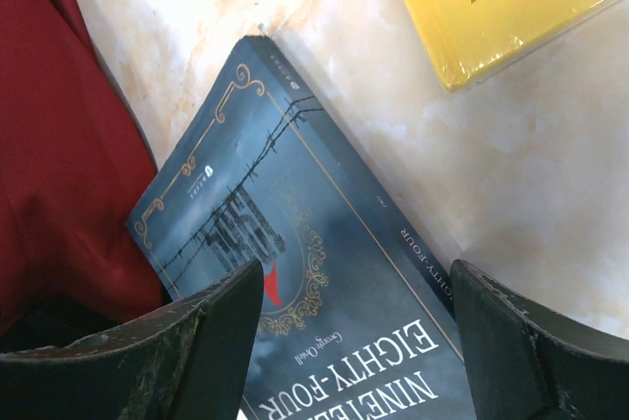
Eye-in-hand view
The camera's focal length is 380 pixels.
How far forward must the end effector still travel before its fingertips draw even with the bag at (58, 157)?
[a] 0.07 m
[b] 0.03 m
[a] 0.07 m
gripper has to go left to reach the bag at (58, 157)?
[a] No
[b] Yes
[b] Yes
